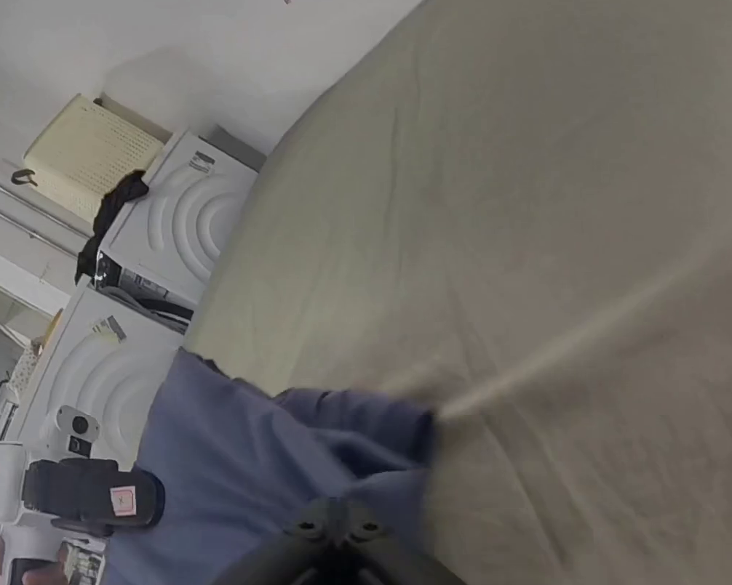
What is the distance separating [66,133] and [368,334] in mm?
1605

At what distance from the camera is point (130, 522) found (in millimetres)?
195

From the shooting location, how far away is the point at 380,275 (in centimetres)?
26.9

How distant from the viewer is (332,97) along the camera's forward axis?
91.8 centimetres

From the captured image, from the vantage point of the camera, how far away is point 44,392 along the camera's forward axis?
840 millimetres

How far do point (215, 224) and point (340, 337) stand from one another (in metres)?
1.131

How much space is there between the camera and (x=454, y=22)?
42.9cm

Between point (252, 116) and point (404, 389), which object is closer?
point (404, 389)

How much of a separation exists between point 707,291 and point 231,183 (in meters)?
1.425

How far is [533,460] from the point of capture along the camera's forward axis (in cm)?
12.0

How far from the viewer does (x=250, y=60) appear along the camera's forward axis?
3.796 feet

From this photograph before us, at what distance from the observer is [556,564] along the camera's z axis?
94 millimetres

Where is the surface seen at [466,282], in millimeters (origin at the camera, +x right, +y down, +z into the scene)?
(48, -5, 193)

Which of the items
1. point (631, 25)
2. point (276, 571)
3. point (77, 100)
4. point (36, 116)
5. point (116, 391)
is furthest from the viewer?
point (36, 116)

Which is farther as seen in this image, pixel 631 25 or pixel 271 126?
pixel 271 126

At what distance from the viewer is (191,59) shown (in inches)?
46.81

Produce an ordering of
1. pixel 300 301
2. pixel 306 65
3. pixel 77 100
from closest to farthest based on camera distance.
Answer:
pixel 300 301, pixel 306 65, pixel 77 100

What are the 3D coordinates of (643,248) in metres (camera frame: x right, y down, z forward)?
(0.095, -0.017, 0.122)

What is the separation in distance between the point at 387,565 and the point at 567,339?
100 millimetres

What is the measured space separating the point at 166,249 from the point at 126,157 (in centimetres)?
53.0

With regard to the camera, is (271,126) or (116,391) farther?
(271,126)

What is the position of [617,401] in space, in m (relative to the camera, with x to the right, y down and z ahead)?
(0.076, 0.031, 0.107)

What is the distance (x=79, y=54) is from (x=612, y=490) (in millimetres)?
1901
